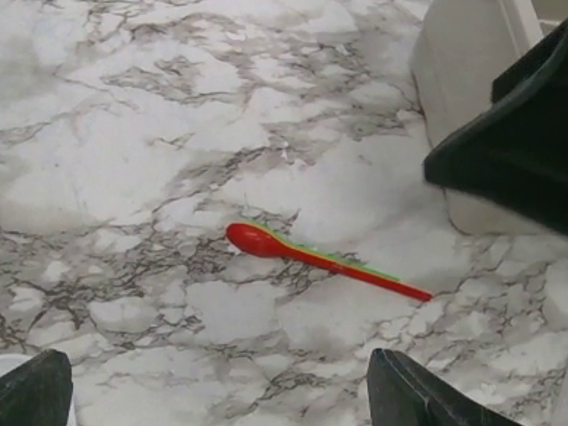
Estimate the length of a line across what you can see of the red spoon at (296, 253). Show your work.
Physical size ~ 14.7 cm
Edges: (225, 230), (429, 298)
Apparent size = sqrt((429 - 225)**2 + (298 - 230)**2) = 215 px
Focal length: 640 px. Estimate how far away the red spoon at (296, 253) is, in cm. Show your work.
Distance = focal length * physical size / apparent size = 640 * 14.7 / 215 = 43.8 cm
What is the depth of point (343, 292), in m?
0.42
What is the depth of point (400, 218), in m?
0.46
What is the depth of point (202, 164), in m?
0.43
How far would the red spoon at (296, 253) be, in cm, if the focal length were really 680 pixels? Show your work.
Distance = focal length * physical size / apparent size = 680 * 14.7 / 215 = 46.5 cm
